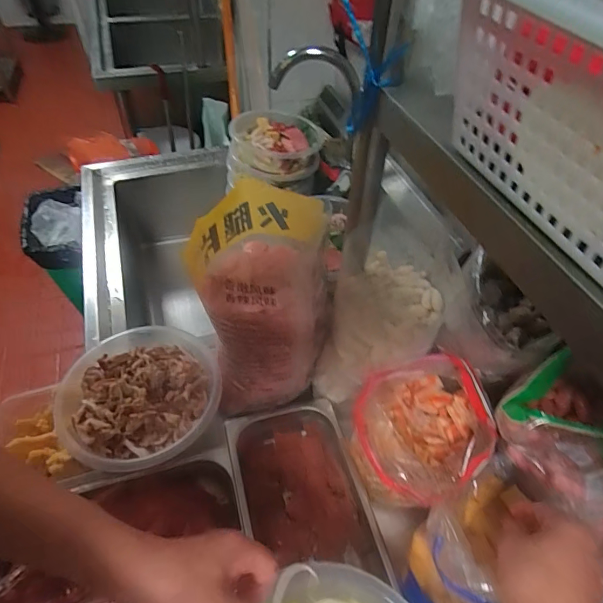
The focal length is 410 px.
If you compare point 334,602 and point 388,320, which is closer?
point 334,602

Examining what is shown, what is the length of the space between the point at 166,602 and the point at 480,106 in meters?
0.43

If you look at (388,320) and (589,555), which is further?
(388,320)

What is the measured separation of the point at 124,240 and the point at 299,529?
94.0cm

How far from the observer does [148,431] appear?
589 mm

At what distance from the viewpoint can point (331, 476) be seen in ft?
2.02

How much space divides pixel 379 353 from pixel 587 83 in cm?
39.3

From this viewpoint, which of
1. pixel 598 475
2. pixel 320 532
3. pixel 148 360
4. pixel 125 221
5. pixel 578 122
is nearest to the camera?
pixel 578 122

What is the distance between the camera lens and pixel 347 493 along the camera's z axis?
58.9 centimetres

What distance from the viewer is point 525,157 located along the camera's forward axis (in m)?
0.25

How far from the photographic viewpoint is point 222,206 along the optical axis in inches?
22.20

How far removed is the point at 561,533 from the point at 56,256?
1.33 metres

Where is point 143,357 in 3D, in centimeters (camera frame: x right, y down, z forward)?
(-25.0, 8.9, 65.2)

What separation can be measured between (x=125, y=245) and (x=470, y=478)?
106.8cm

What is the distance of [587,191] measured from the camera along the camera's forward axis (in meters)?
0.22

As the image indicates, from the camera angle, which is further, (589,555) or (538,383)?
(538,383)

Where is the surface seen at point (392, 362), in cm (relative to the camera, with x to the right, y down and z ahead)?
(12.0, 8.0, 54.2)

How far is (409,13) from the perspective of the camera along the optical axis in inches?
14.82

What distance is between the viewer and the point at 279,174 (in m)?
0.99

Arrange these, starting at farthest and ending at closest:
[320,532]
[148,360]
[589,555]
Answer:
[148,360] > [320,532] > [589,555]

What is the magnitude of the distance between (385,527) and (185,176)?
0.96 metres

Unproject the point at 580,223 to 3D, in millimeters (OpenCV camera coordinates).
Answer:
(157, -44, 231)

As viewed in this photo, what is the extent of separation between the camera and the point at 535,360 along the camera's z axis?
50.8 centimetres
